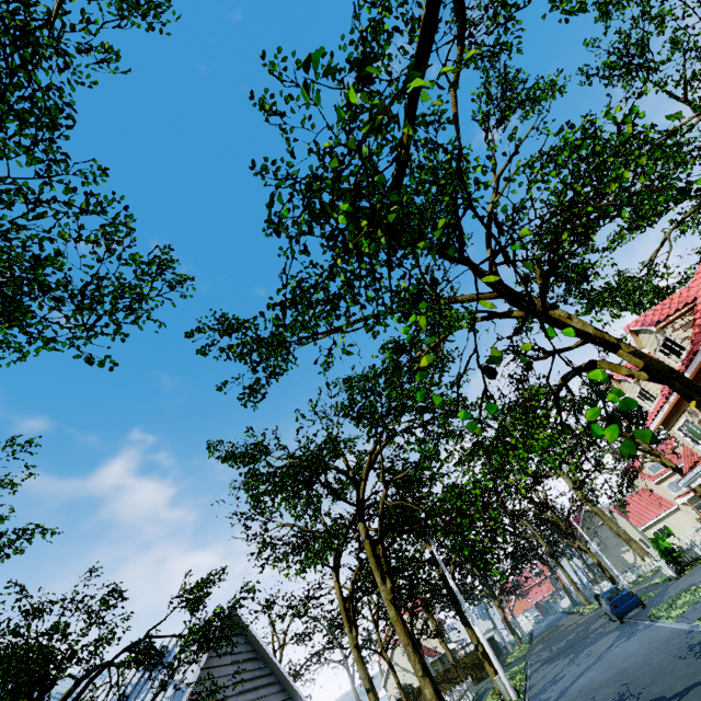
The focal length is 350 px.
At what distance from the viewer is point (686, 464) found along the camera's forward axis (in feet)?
74.0

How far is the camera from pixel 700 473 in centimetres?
1661

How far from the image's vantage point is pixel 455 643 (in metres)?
43.8

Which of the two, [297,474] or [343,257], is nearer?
[343,257]

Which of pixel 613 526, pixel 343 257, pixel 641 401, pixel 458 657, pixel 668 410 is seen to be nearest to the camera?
pixel 343 257

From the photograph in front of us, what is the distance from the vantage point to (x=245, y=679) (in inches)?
436

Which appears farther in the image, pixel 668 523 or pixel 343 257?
pixel 668 523

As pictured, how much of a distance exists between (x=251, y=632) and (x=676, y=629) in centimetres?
1545

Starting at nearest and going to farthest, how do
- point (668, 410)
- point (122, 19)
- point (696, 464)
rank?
point (122, 19)
point (696, 464)
point (668, 410)

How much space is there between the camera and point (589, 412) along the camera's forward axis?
2.15 meters

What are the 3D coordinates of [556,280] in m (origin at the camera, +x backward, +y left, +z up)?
(-13.78, -8.12, 2.73)

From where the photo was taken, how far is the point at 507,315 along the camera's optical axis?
12391 millimetres

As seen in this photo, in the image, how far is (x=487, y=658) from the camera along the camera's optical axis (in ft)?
70.5

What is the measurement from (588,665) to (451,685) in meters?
28.7

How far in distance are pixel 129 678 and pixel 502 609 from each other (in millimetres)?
53662

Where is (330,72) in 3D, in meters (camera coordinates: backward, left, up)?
(-2.03, 0.12, 1.61)

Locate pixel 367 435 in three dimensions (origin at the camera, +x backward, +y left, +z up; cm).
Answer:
(-1118, -54, -271)

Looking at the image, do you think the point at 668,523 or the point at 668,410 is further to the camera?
the point at 668,523

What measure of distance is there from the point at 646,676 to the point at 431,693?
6379 millimetres

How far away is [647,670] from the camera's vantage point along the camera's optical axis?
10531mm

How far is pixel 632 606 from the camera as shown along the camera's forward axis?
1933 cm

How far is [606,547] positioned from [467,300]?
216 feet

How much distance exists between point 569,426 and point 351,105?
3744mm
